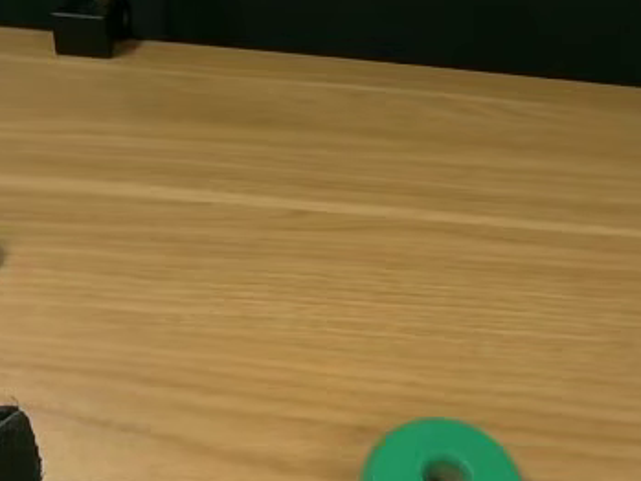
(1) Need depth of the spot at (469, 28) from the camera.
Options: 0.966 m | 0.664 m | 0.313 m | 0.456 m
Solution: 0.664 m
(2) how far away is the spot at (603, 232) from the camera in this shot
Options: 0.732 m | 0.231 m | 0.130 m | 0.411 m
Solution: 0.411 m
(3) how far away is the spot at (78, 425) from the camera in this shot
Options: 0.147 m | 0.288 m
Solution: 0.288 m
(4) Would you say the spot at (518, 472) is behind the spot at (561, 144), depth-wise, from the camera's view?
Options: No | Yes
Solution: No
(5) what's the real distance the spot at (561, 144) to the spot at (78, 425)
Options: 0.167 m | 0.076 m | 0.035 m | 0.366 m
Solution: 0.366 m
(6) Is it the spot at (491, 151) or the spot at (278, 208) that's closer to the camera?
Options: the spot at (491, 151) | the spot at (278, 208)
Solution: the spot at (278, 208)
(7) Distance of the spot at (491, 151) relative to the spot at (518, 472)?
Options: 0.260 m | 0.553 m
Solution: 0.260 m
